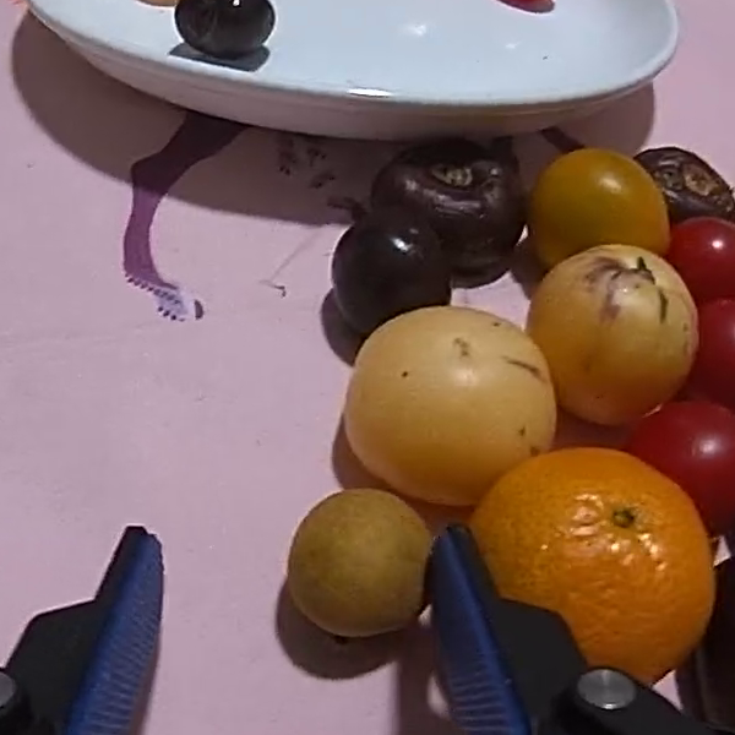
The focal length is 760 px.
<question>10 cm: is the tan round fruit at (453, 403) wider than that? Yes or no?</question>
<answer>no</answer>
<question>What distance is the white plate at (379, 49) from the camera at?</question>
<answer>approximately 25.7 cm</answer>
